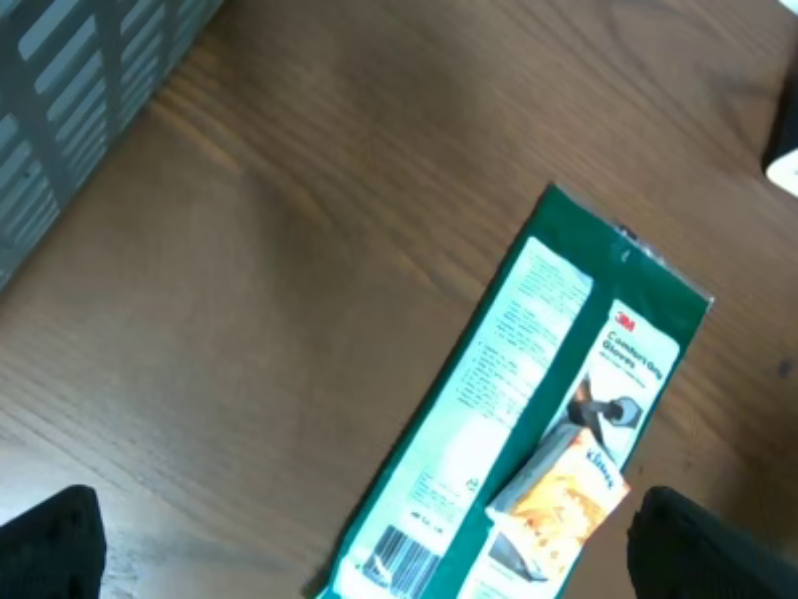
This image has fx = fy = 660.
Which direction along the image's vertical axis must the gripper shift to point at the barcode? down
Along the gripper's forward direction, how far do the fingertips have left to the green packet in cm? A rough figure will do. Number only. 30
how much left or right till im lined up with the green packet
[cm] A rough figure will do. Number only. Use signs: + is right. 14
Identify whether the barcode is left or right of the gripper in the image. right
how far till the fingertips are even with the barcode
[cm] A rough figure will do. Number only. 18
